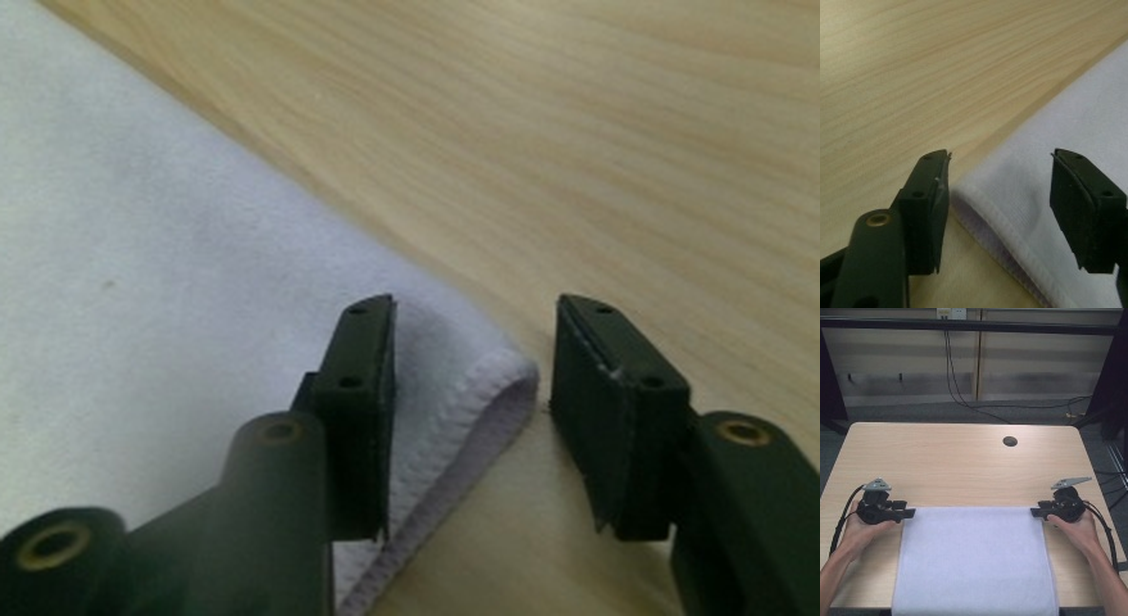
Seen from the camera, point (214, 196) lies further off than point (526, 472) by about 36 mm.
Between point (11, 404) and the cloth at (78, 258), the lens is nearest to point (11, 404).
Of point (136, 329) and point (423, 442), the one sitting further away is point (136, 329).
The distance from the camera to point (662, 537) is 73 mm.
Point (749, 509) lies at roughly 53 mm from the camera.
